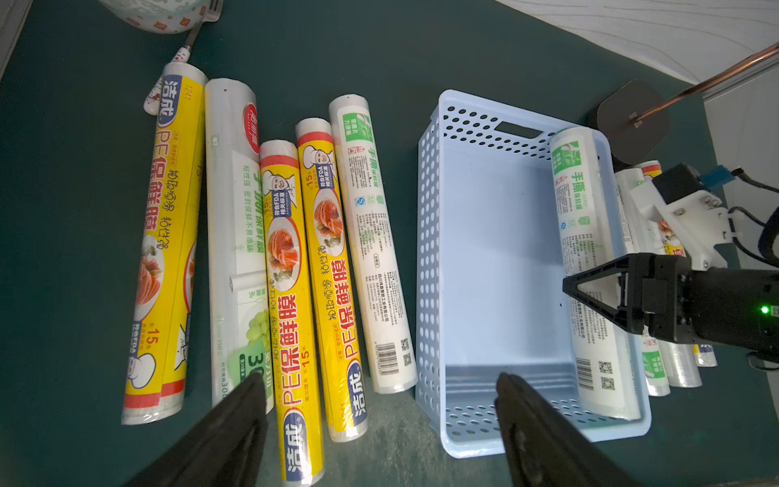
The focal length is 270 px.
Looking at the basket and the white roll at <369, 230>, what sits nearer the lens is the white roll.
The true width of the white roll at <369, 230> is 4.6cm.
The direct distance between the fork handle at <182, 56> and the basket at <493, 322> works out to 46.1cm.
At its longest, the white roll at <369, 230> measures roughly 29.6cm.
